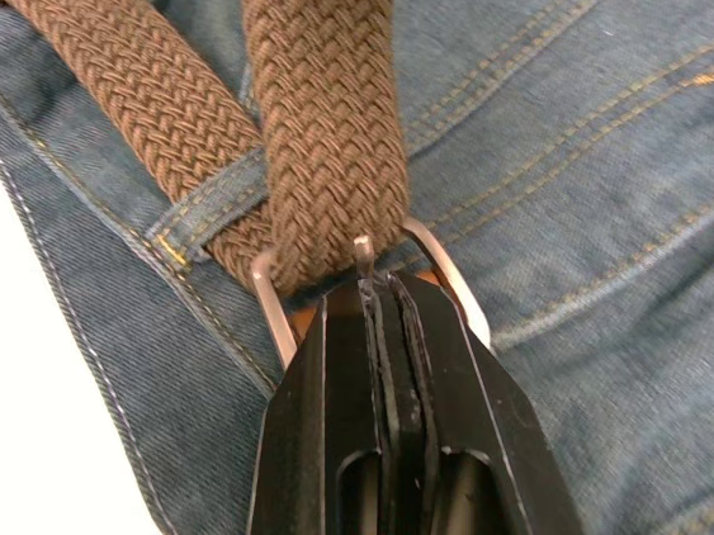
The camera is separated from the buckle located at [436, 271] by 9.2 centimetres.
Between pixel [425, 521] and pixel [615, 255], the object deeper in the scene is pixel [615, 255].
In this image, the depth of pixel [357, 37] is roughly 8.6 centimetres.
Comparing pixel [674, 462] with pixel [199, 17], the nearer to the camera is pixel [674, 462].
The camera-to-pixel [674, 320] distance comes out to 10.0 centimetres.
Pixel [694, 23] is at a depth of 13.4 centimetres.
